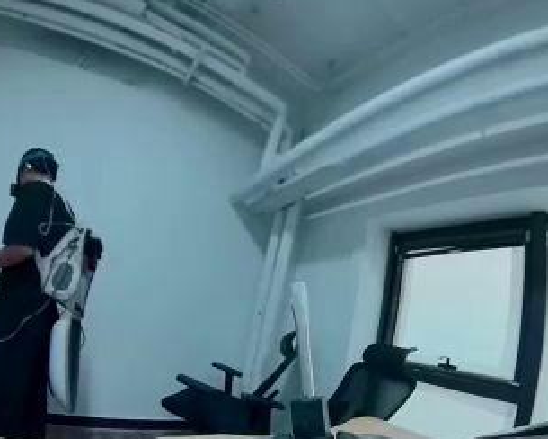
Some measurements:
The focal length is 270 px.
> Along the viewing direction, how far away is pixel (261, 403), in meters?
1.14m
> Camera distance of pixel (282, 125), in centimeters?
226cm
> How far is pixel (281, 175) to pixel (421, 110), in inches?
37in
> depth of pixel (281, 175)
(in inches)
74in
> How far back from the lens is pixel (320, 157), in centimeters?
180cm
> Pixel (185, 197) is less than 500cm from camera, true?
Yep
